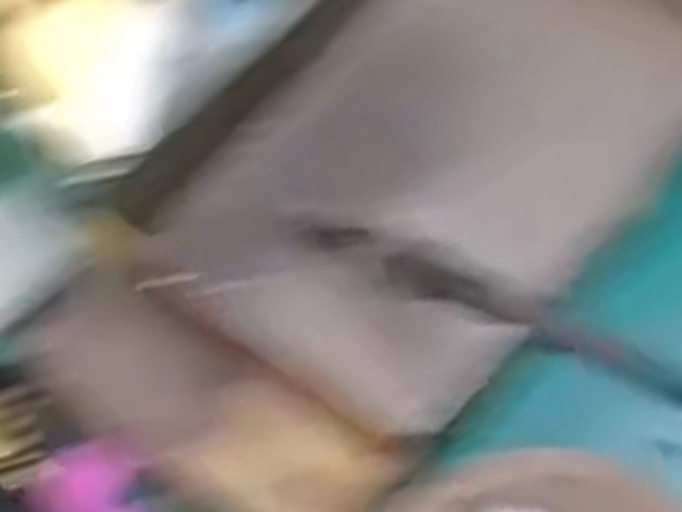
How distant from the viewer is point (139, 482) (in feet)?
1.687

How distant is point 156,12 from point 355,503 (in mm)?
219

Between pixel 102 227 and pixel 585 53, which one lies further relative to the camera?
pixel 585 53

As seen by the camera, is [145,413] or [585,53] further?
[585,53]

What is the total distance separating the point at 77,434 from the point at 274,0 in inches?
7.89

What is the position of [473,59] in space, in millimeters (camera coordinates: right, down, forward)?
(56, -84, 587)

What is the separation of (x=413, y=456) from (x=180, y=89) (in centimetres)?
19.2

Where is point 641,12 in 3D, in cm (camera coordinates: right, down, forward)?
(12.7, -10.3, 58.9)

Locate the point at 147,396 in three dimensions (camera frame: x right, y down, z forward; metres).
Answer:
(-0.074, 0.053, 0.520)

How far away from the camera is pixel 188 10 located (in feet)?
1.866

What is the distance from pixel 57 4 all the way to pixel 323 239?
143 millimetres

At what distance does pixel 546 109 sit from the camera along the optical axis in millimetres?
582

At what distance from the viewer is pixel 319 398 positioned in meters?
0.493

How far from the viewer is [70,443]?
0.522 m

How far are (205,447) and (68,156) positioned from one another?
143mm

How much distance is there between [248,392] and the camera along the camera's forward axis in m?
0.507

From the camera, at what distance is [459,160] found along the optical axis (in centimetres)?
58.2

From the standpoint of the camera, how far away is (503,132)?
58.2 cm

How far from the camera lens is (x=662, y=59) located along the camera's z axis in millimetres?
582

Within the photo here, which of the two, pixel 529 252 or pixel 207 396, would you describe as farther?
pixel 529 252

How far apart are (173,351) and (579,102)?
0.201 m
